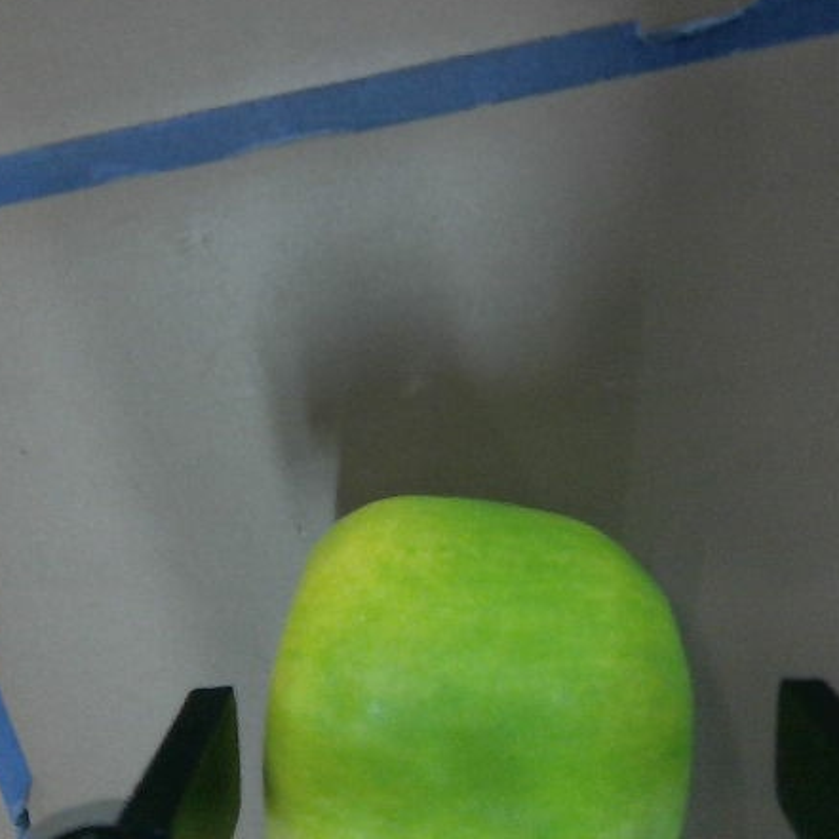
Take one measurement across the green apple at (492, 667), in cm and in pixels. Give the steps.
Physical size ~ 7.1 cm
Edge pixels: (274, 667), (685, 667)
Apparent size = 685 - 274 = 411 px
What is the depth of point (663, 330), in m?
0.171
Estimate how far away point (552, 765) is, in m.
0.136
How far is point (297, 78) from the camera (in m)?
0.163
